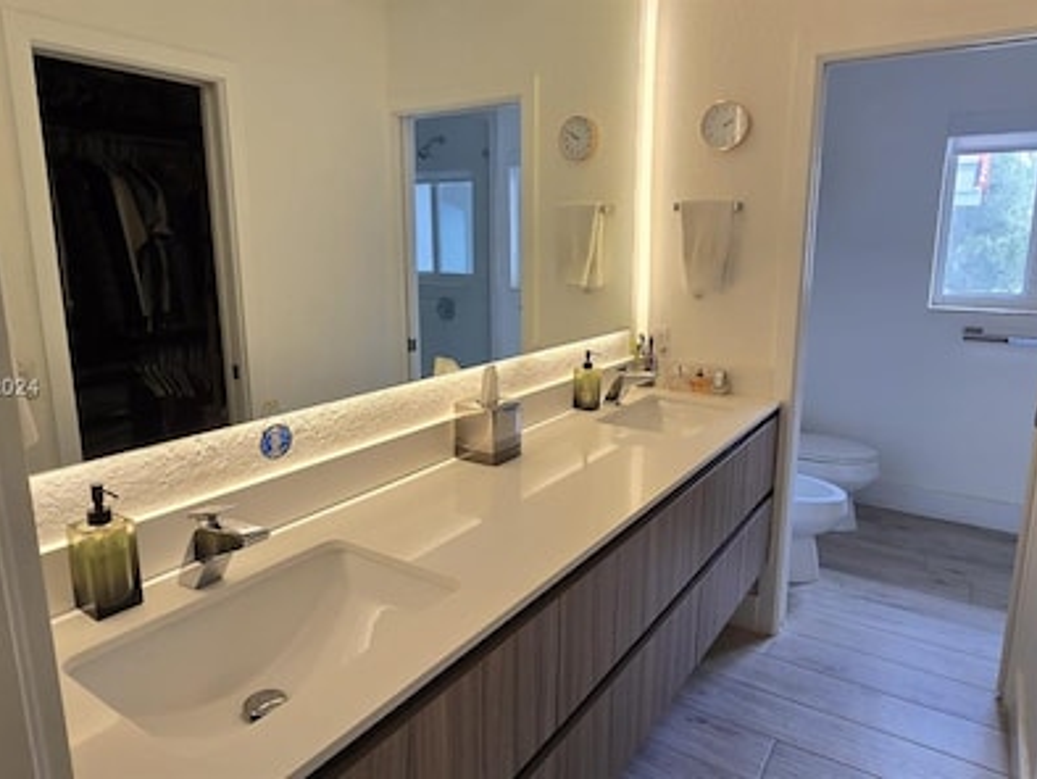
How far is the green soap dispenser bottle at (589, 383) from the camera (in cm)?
239.8
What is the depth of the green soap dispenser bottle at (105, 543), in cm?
106.5
